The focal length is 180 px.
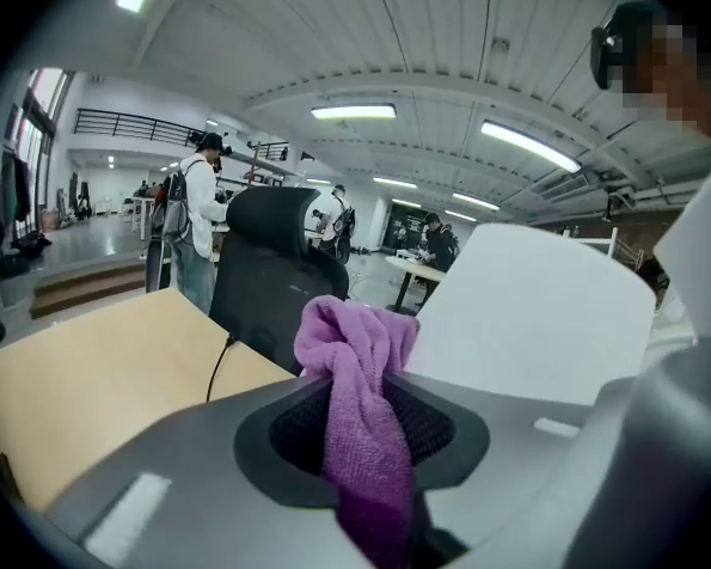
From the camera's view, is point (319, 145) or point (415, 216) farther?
point (415, 216)

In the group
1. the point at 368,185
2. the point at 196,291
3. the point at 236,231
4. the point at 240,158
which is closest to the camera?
the point at 236,231

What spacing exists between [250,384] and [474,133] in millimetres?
3461

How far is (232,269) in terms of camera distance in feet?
1.603

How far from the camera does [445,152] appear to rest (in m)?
2.778

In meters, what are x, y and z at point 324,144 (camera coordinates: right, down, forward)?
(-0.748, -3.364, 3.639)

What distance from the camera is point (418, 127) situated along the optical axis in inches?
88.67

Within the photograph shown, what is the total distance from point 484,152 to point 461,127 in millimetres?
763

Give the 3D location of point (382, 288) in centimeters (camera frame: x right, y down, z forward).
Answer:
(54.8, 8.4, 356.8)

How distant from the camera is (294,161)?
11.558ft

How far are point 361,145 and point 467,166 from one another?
7.432 feet

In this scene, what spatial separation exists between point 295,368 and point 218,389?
0.560 ft

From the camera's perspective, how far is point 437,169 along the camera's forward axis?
3656 millimetres

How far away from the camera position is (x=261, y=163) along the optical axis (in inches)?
101.42

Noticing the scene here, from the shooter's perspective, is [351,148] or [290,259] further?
[351,148]

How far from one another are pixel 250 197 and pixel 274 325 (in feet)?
1.148

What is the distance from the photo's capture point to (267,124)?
101.20 inches

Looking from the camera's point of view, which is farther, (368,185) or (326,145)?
(368,185)

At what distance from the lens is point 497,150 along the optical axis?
1.995 m

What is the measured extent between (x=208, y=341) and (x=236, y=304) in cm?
13.0

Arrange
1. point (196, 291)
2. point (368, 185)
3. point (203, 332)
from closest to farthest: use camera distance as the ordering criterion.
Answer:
point (203, 332)
point (196, 291)
point (368, 185)

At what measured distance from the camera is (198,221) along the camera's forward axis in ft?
2.864

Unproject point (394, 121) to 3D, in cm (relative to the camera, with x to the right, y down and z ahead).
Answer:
(62.8, -261.8, 226.3)
